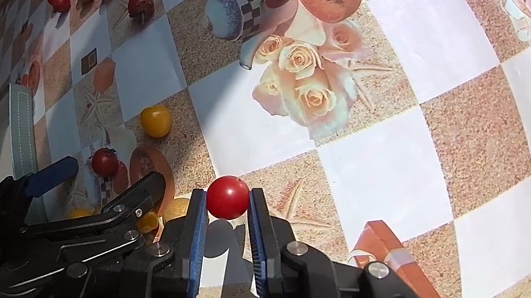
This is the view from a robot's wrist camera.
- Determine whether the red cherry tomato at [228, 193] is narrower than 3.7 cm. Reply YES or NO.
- YES
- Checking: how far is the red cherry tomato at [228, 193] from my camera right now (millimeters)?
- 111 mm
